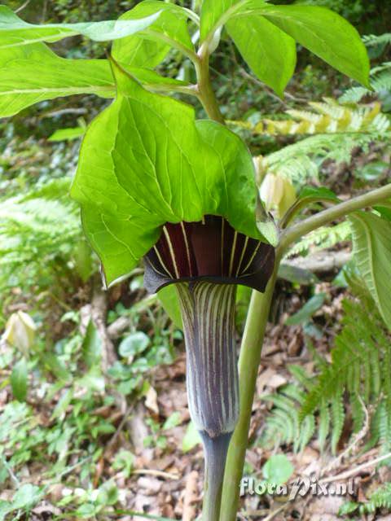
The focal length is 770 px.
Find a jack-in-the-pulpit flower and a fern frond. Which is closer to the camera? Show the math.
Jack-in-the-pulpit flower: at (179, 235), depth ≈ 32.0 cm
Fern frond: at (315, 154), depth ≈ 74.8 cm
Depths: 32.0 < 74.8
Closer to the camera: jack-in-the-pulpit flower
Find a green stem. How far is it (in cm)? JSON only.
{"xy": [247, 395], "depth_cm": 35.2}
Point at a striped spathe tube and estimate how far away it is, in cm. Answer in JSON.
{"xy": [210, 321], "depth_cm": 32.7}
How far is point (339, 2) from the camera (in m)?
0.980
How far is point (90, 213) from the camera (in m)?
0.306
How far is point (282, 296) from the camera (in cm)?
80.5
